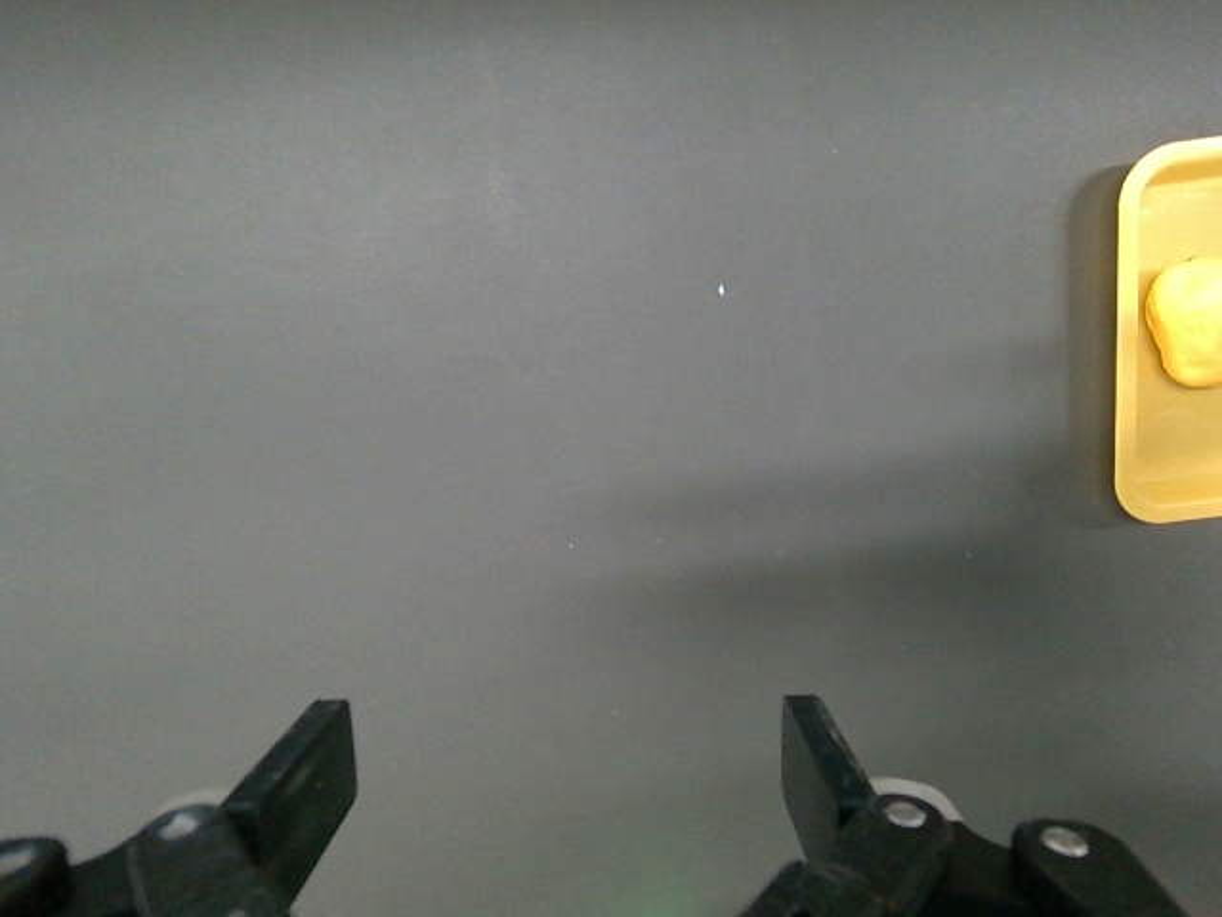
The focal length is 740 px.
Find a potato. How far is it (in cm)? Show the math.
Pixel: (1194, 321)
Endpoints: (1183, 262), (1183, 384)
Apparent span = 384 - 262 = 122 px
Physical span ≈ 8.4 cm
Distance = focal length · physical span / apparent span = 740 · 8.4 / 122 = 51.0 cm
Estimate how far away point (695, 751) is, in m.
0.602
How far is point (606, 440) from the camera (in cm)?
55.1
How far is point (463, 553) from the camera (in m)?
0.569
